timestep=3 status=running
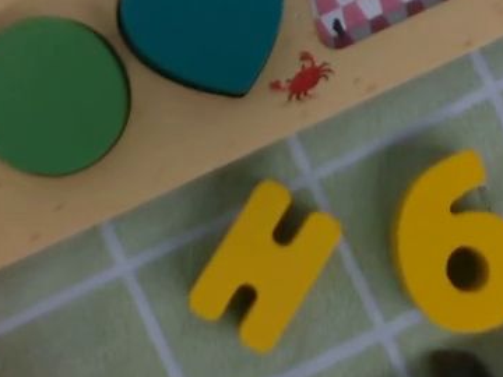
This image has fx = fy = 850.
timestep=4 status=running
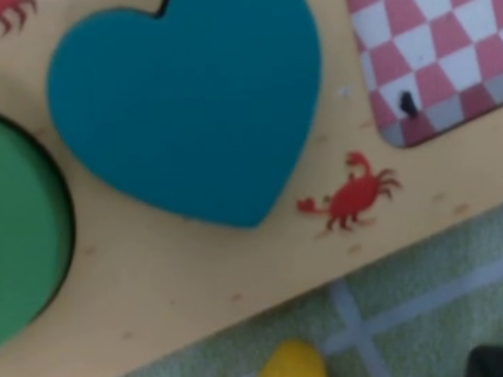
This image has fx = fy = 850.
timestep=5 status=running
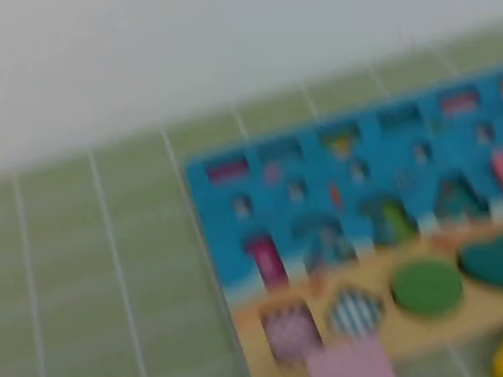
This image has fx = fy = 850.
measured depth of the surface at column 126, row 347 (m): 0.45
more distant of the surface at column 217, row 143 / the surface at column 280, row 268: surface at column 217, row 143
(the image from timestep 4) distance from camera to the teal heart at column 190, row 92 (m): 0.11
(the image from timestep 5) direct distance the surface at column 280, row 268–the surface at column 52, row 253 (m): 0.15
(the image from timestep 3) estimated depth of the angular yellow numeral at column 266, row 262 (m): 0.18
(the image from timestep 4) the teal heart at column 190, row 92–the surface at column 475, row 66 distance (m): 0.04
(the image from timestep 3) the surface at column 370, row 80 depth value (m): 0.19
